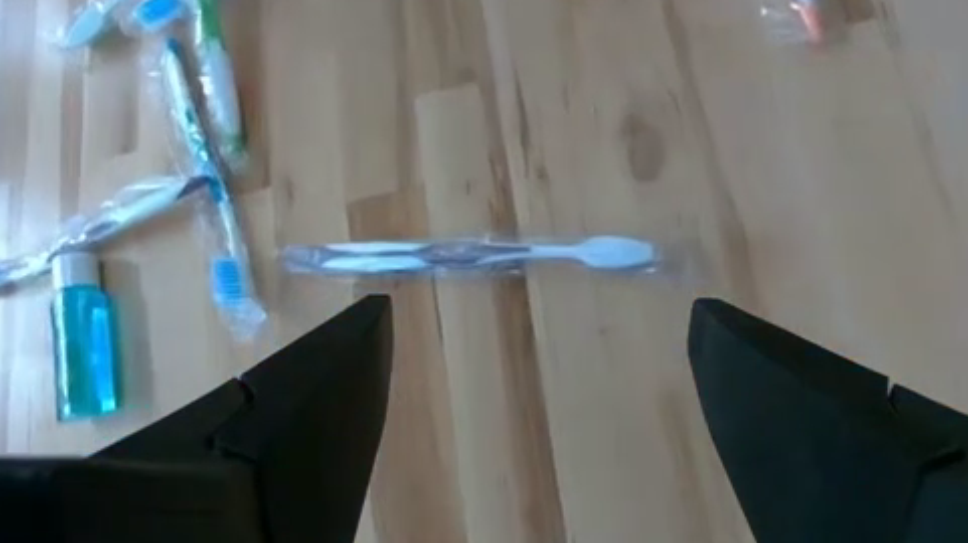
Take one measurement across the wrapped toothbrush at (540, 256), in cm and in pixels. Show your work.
Physical size: about 20.9 cm
Opposite edges: (280, 254), (697, 258)
Size in the image = sqrt((697 - 280)^2 + (258 - 254)^2) = 417 px
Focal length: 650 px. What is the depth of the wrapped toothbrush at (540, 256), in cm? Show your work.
Distance from the camera = focal length * physical size / size in the image = 650 * 20.9 / 417 = 32.6 cm
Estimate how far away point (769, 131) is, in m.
0.291
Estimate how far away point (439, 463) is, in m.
0.296
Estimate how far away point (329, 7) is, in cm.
37.7
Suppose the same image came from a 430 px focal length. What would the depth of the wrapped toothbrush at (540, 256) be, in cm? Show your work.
Distance from the camera = focal length * physical size / size in the image = 430 * 20.9 / 417 = 21.6 cm
